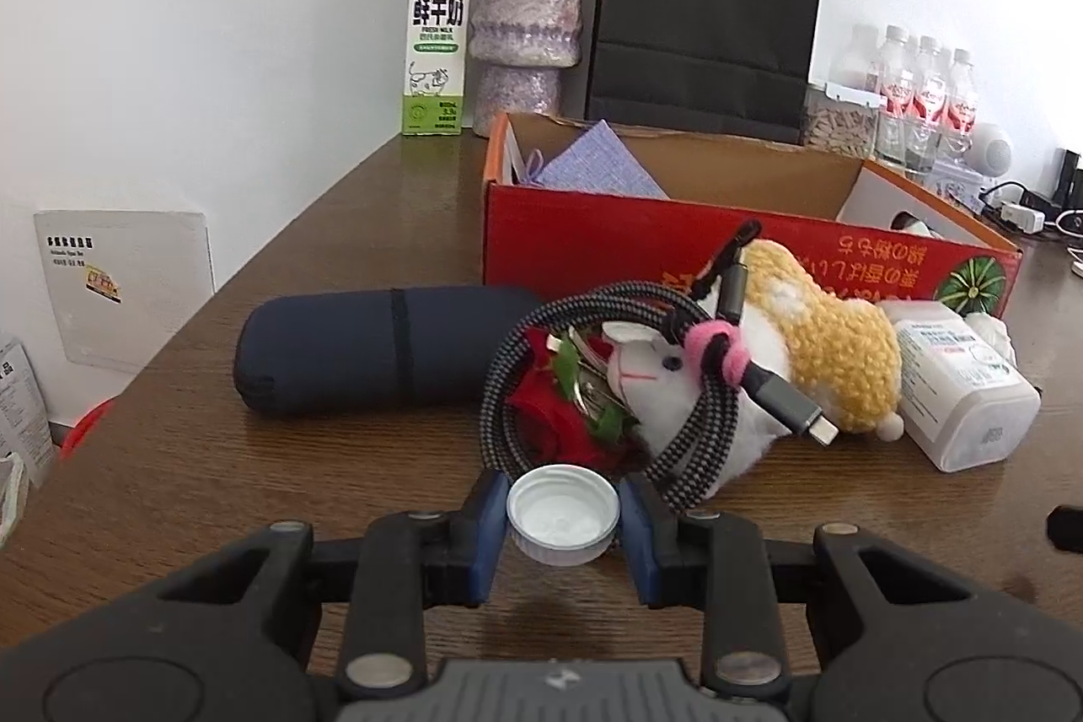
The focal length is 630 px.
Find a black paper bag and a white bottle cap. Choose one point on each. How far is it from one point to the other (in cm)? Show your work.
Black paper bag: pixel (705, 29), depth ≈ 65.9 cm
White bottle cap: pixel (563, 530), depth ≈ 12.9 cm
Offset across the image ≈ 42.4 cm
Depth offset = 65.9 - 12.9 = 53.0 cm
Straight-line distance = √(offset across the image² + depth offset²) = √(42.4² + 53.0²) = 67.9 cm
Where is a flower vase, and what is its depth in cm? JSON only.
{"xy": [528, 13], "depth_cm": 64.1}
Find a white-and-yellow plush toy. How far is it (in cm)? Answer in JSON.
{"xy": [823, 342], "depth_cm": 23.8}
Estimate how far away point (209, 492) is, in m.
0.194
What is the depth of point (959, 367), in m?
0.239
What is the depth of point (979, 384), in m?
0.229
